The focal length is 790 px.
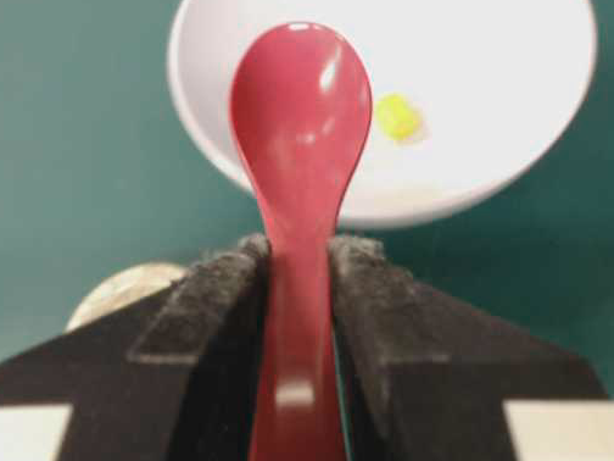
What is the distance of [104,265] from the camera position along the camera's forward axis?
337mm

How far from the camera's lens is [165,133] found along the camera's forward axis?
367mm

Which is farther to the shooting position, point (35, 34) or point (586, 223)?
point (35, 34)

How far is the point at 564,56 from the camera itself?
0.29 meters

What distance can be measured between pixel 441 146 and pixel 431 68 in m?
0.04

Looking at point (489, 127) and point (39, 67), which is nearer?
point (489, 127)

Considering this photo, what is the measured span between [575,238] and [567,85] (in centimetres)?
7.4

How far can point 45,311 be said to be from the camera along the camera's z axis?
0.33 meters

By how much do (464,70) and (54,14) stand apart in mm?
213

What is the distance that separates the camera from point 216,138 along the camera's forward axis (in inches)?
11.32

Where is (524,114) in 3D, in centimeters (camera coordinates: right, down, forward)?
(8.3, -4.4, 30.2)

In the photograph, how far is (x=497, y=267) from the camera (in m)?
0.32

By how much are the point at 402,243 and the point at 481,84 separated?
0.251 ft

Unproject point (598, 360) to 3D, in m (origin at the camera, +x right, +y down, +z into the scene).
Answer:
(0.110, 0.049, 0.299)

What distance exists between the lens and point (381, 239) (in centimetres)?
33.0

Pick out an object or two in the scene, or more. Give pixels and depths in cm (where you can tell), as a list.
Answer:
- white bowl (498,0): 33.4 cm
- yellow hexagonal prism block (397,116): 32.9 cm
- pink-red spoon (299,122)

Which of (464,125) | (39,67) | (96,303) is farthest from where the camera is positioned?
(39,67)

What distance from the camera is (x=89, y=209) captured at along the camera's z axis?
1.153 ft
